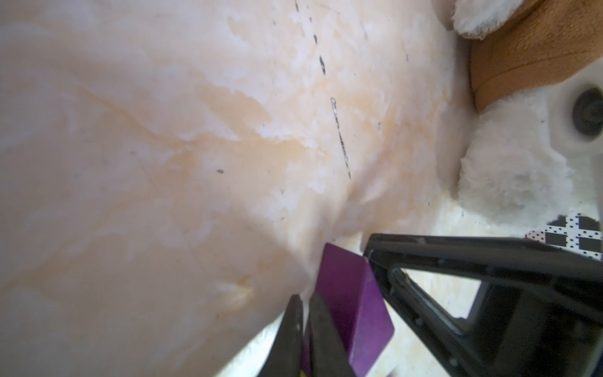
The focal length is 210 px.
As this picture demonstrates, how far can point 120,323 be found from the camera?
0.068m

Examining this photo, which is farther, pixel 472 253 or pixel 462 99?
pixel 462 99

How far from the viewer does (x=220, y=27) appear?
0.266 feet

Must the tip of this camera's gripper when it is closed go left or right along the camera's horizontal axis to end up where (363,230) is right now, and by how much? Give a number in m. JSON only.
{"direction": "right", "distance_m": 0.035}

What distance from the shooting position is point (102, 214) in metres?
0.065

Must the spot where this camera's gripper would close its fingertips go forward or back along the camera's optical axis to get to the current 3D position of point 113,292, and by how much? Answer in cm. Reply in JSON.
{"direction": "back", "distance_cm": 2.9}

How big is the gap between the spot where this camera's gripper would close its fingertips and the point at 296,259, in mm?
20

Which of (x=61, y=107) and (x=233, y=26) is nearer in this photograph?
(x=61, y=107)

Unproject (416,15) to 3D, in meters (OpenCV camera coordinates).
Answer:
(0.080, -0.115, 0.153)

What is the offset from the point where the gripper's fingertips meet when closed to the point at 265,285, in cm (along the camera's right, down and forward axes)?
(-1.8, -0.9, -0.1)

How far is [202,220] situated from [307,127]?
61 mm

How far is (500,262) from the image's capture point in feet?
0.253

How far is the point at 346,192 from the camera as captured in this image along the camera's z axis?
120 millimetres

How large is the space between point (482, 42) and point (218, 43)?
0.224m

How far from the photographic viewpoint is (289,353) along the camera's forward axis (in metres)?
0.063

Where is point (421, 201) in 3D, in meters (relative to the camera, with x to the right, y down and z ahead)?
(0.089, 0.011, 0.163)

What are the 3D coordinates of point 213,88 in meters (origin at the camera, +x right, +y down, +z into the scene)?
(-0.035, -0.035, 0.081)

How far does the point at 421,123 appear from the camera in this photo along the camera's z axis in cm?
16.0

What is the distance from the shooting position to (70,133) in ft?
0.198

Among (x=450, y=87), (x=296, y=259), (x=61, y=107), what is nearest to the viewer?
(x=61, y=107)

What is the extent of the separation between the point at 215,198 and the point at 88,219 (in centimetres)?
3.6

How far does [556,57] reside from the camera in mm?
152

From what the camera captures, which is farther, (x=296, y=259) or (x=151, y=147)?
(x=296, y=259)

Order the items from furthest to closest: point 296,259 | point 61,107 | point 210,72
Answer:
point 296,259, point 210,72, point 61,107

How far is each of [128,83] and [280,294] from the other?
95 mm

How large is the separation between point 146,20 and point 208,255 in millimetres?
78

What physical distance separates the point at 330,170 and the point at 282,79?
47 mm
